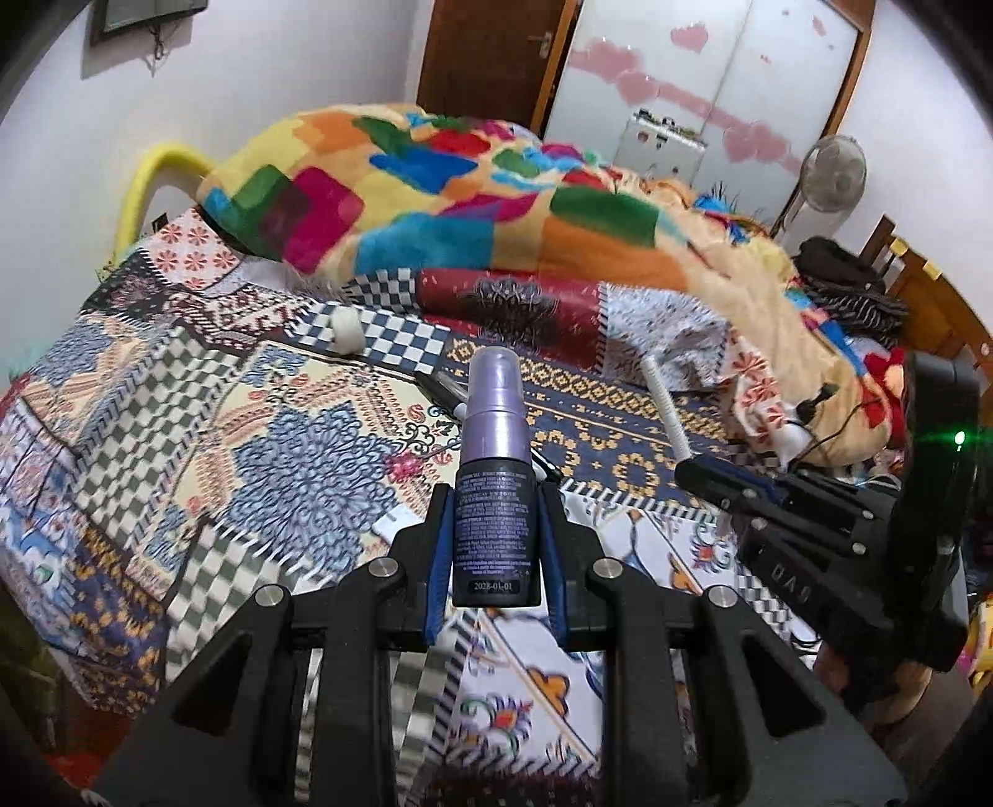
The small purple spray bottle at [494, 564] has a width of 2 centimeters.
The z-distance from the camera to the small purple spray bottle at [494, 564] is 9 centimeters.
